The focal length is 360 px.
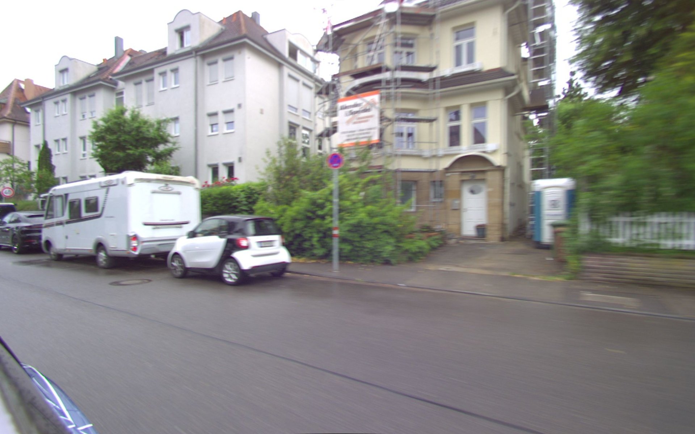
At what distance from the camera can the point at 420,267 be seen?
9.33 metres

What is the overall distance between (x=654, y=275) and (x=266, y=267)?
312 inches

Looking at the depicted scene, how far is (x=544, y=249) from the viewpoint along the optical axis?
11.9 metres

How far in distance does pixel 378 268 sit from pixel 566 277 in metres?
4.28

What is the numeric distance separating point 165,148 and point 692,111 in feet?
75.1

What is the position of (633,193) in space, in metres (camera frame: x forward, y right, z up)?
(6.97, 5.62, 0.42)

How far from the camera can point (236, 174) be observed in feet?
64.2

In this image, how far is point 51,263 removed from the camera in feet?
39.1

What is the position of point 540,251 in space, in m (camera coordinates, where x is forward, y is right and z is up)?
(11.54, 6.36, -1.12)

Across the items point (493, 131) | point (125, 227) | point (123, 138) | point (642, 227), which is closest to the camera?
point (642, 227)

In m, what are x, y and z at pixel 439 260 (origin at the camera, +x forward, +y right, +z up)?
(10.55, 2.84, -1.27)

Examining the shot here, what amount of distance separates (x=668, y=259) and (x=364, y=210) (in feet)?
21.7

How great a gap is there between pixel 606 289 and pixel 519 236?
8142 millimetres

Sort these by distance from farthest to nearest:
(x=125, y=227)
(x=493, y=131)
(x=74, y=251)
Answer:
(x=493, y=131), (x=74, y=251), (x=125, y=227)

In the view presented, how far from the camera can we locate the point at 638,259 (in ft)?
23.8

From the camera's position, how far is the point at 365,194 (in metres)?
11.0

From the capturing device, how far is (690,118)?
6.61m

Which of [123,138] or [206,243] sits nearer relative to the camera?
[206,243]

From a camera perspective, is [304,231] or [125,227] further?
[304,231]

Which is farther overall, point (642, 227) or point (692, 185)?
point (642, 227)

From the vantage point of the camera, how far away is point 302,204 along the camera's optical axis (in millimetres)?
10812

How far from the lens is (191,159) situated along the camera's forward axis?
20646 mm

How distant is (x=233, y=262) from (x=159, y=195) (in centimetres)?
415
